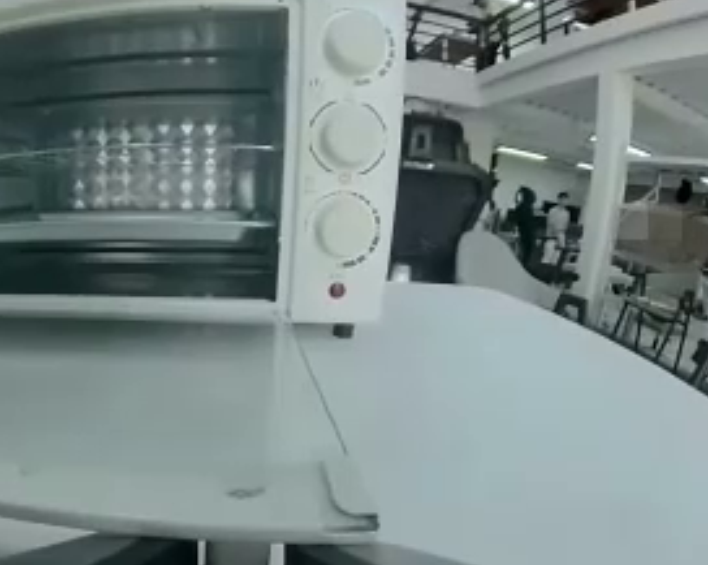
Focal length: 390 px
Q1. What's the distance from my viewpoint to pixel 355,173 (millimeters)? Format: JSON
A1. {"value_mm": 272}

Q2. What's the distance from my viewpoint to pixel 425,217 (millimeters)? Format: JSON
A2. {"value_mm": 1407}

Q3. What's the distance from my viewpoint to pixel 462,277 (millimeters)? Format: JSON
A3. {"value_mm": 1321}

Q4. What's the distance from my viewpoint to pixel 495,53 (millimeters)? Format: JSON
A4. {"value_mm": 4943}

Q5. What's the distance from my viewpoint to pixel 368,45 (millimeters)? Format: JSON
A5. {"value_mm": 253}

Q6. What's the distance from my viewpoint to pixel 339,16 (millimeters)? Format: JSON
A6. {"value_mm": 244}

